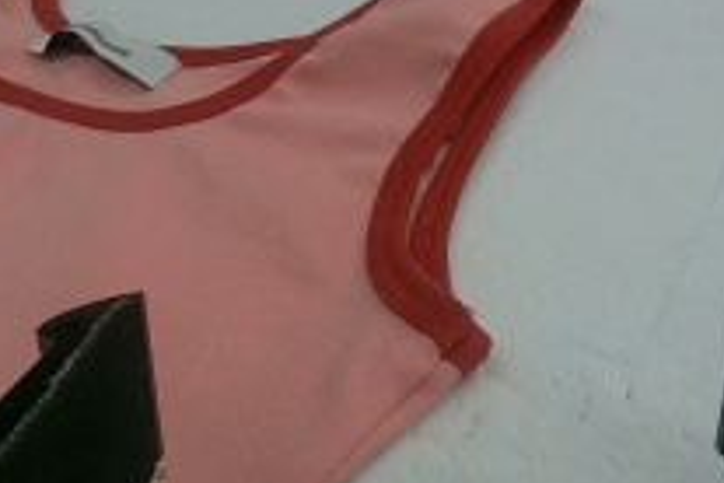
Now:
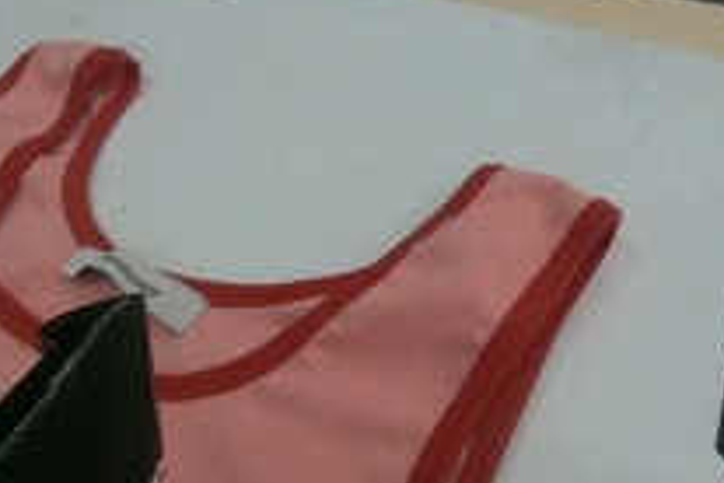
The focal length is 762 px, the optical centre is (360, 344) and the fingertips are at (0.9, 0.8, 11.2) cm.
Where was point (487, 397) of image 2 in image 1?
[466, 101]
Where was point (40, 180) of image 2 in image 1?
out of view
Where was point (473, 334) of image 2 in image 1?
[450, 47]
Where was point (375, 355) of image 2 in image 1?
[349, 82]
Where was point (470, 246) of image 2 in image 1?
out of view
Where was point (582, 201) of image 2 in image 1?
out of view
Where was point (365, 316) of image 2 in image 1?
[339, 46]
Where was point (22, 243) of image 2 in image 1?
out of view
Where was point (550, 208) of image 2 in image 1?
out of view
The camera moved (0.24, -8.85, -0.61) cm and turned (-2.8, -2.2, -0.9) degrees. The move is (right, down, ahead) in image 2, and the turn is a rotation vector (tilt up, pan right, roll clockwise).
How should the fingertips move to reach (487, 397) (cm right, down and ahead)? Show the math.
Match in image 1: (466, 101)
Lens distortion: small
Without the rotation = (466, 101) rotated by (2.8, 2.2, 0.9) degrees = (502, 60)
Disparity in y = 60 − 397 = -337 px
Pixels from centre = 60 − 344 = -284 px
Depth = (focal length × move down − pixels from centre × move ahead) / disparity = (762 × (-8.85) − (-284) × (-0.61)) / (-337) = (-6743.7 − 173.24) / (-337) = -6916.94 / (-337) = 20.5 cm
Right of the camera = (x − centre x) × depth / focal length = (487 − 360) × 20.5 / 762 = 3.4 cm
Down from the camera = (y − centre y) × depth / focal length = (397 − 344) × 20.5 / 762 = 1.4 cm
From the fingertips = (right, down, depth) − fingertips = (3.4, 1.4, 20.5) − (0.9, 0.8, 11.2) = (2.5, 0.6, 9.3) cm
Between the fingers? no
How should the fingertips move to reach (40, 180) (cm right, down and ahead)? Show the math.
Match in image 1: out of view, so can't triangulate
Estimated depth ≈ 28.8 cm
Right of the camera = (x − centre x) × depth / focal length = (40 − 360) × 28.8 / 762 = -12.1 cm
Down from the camera = (y − centre y) × depth / focal length = (180 − 344) × 28.8 / 762 = -6.2 cm
From the fingertips = (right, down, depth) − fingertips = (-12.1, -6.2, 28.8) − (0.9, 0.8, 11.2) = (-13.0, -7.0, 17.6) cm
Between the fingers? no
